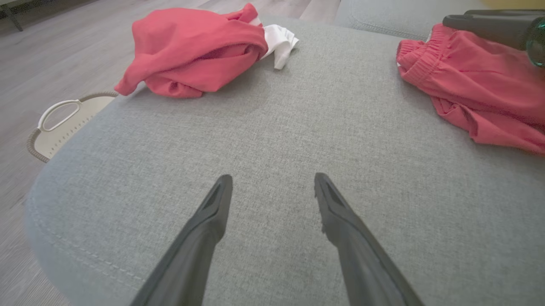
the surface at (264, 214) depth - 143 millimeters
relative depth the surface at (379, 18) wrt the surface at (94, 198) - 345 millimeters
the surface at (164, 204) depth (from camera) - 148 millimeters
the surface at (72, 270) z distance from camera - 142 millimeters
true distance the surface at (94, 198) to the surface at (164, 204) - 58 millimeters
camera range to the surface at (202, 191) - 152 millimeters
